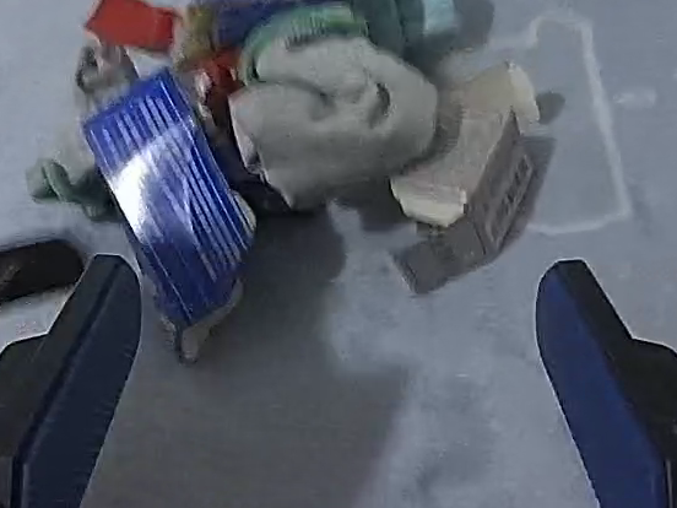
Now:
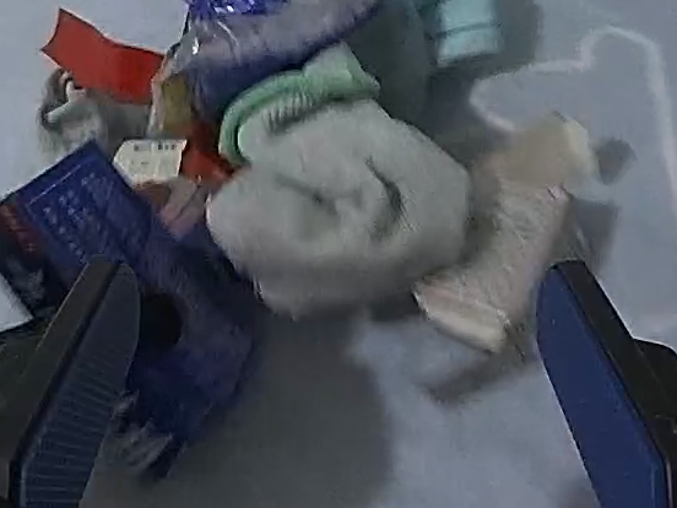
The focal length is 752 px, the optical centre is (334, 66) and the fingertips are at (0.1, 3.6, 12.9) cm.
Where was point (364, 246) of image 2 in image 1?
[359, 126]
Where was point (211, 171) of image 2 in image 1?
[227, 91]
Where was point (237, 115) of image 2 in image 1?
[255, 43]
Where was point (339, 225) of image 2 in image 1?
[338, 113]
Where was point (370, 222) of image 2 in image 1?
[365, 110]
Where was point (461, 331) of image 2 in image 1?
[431, 215]
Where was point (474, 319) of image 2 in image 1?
[440, 200]
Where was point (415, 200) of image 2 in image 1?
[399, 99]
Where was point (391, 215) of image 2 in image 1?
[381, 107]
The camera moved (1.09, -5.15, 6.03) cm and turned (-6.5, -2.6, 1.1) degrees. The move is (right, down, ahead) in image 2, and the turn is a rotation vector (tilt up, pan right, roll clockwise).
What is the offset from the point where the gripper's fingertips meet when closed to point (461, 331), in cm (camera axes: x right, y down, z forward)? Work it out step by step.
Same point in image 1: (431, 215)
Lens distortion: large, but it has little effect on this depth
With the camera's turn undone = (431, 215) rotated by (6.5, 2.6, -1.1) degrees = (466, 126)
Parallax in y = 126 - 331 = -205 px
Pixels from centre = 126 - 66 = 60 px
Depth = (focal length × move down - pixels from centre × move ahead) / parallax = (752 × (-5.15) - 60 × 6.03) / (-205) = (-3872.8 - 361.8) / (-205) = -4234.6 / (-205) = 20.7 cm
Right of the camera ≈ 3.7 cm
Down from the camera ≈ 7.7 cm
From the fingertips = (right, down, depth) - fingertips = (3.7, 7.7, 20.7) - (0.1, 3.6, 12.9) = (3.6, 4.1, 7.8) cm
Is that point where the fingertips would close? no
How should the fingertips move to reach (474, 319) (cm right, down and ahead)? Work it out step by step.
Same point in image 1: (440, 200)
Lens distortion: large, but it has little effect on this depth
With the camera's turn undone = (440, 200) rotated by (6.5, 2.6, -1.1) degrees = (475, 112)
Parallax in y = 112 - 319 = -207 px
Pixels from centre = 112 - 66 = 46 px
Depth = (focal length × move down - pixels from centre × move ahead) / parallax = (752 × (-5.15) - 46 × 6.03) / (-207) = (-3872.8 - 277.38) / (-207) = -4150.18 / (-207) = 20.0 cm
Right of the camera ≈ 3.9 cm
Down from the camera ≈ 7.1 cm
From the fingertips = (right, down, depth) - fingertips = (3.9, 7.1, 20.0) - (0.1, 3.6, 12.9) = (3.8, 3.5, 7.1) cm
Is that point where the fingertips would close? no
